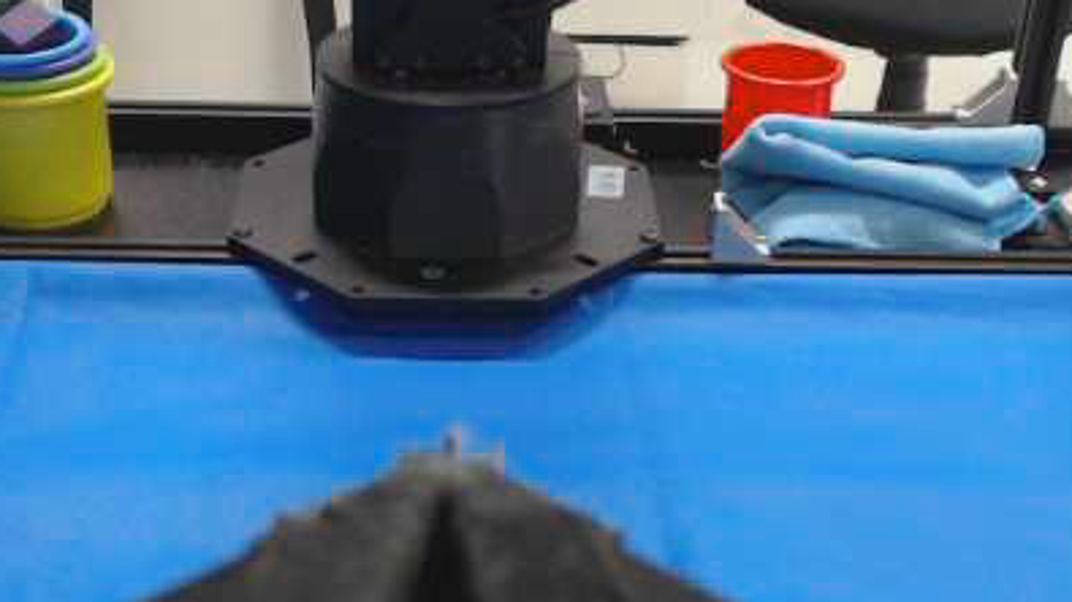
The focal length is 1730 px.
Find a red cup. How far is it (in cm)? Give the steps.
Location: (780, 82)
Endpoints: (725, 93), (834, 93)
Size in pixels = 834 − 725 = 109 px
Physical size ≈ 5.3 cm
Distance = focal length × physical size / size in pixels = 1730 × 5.3 / 109 = 84.1 cm
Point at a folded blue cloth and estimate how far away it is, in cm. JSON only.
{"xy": [883, 183], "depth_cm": 78.4}
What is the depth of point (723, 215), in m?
0.783
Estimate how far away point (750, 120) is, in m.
0.859
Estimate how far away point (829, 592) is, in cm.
56.6
